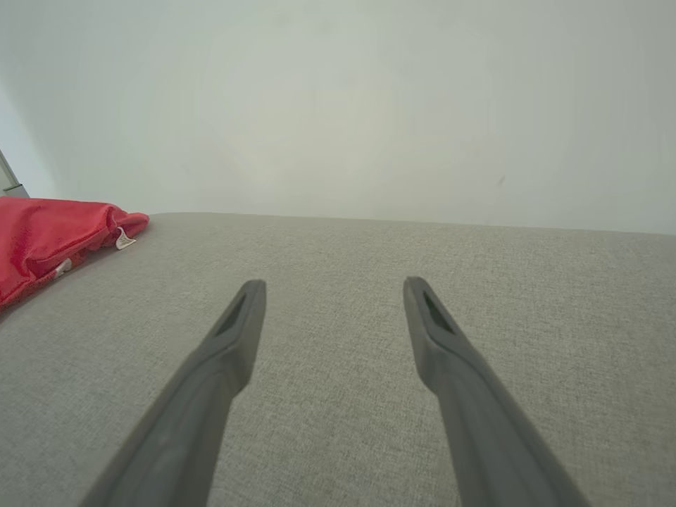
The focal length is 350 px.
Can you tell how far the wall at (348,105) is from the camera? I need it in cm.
52.0 centimetres, roughly.
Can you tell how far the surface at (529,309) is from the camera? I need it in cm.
20.4 centimetres, roughly.
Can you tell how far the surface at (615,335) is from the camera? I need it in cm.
17.5 centimetres, roughly.
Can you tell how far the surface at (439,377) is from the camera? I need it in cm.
7.9 centimetres, roughly.
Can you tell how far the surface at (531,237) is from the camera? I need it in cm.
30.0 centimetres, roughly.
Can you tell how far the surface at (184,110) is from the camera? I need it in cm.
65.9 centimetres, roughly.
